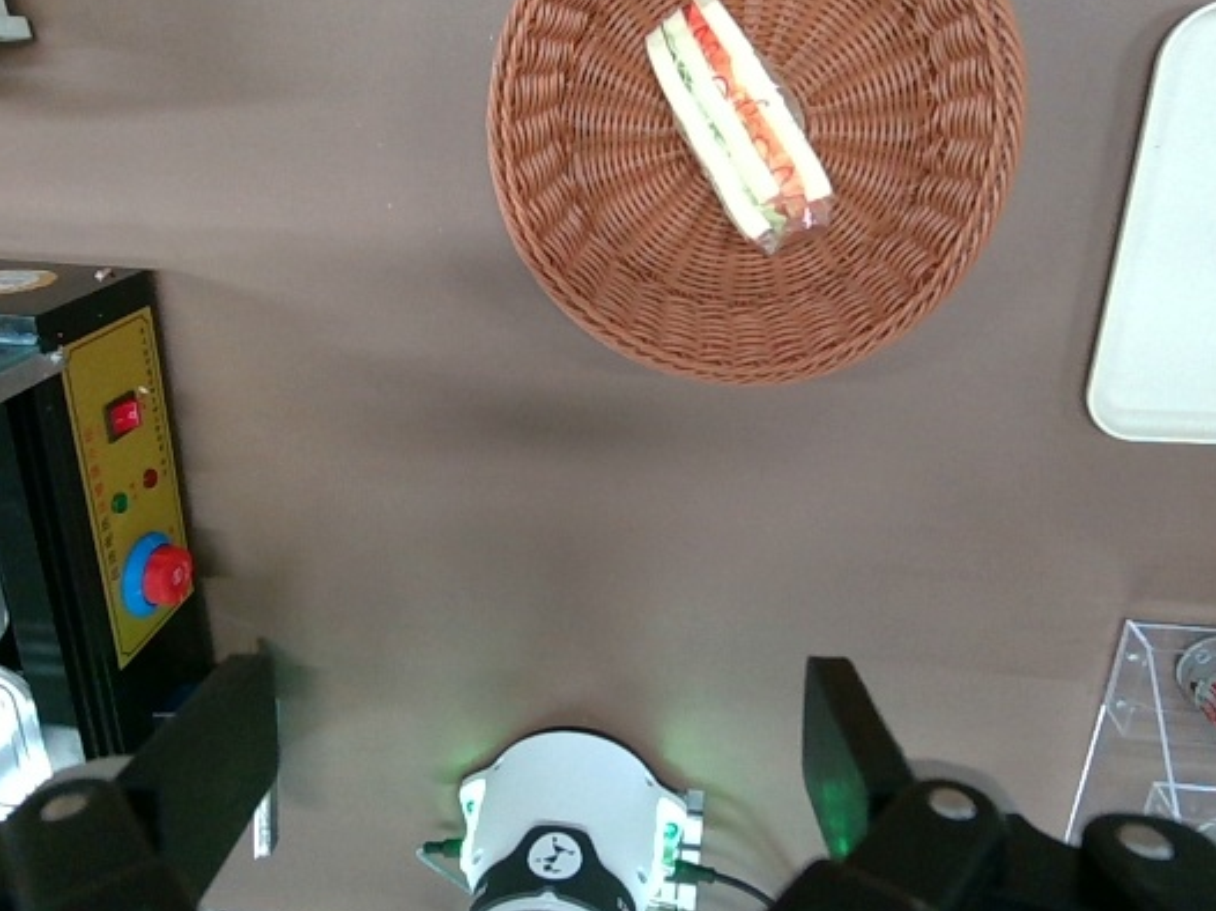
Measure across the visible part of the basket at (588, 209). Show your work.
Physical size ≈ 28.9 cm
Edge pixels: (488, 109), (1022, 109)
Size in the image = 1022 − 488 = 534 px
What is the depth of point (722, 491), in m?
0.636
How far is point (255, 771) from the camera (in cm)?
14.1
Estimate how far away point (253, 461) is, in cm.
66.7
